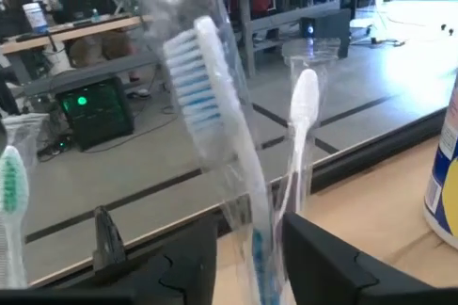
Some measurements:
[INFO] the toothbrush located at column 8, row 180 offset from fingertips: left by 10.0 cm; up by 0.9 cm; forward by 2.0 cm
